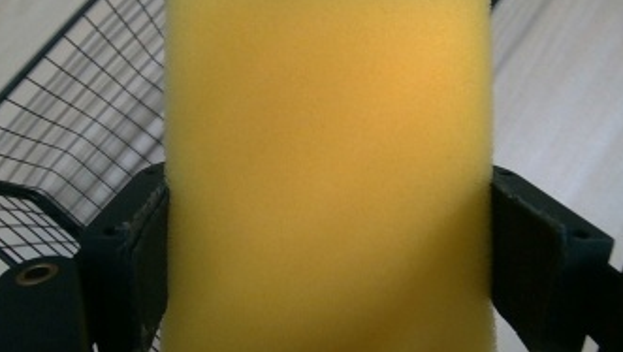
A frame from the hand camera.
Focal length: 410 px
The camera is separated from the sponge at [330, 177] by 3 in.
Comparing how far the spot at [142, 108] and the spot at [319, 98] are from the camera, the farther is the spot at [142, 108].
The camera's distance to the spot at [356, 159] comes out to 3 in.
The range from the camera to the spot at [226, 260] is 3 in.
A straight line from the spot at [211, 290] to the spot at [142, 108] would be 8 in long.
Of the spot at [177, 48] and the spot at [42, 110], the one in front from the camera's view is the spot at [177, 48].
The spot at [211, 290] is at a depth of 3 in.
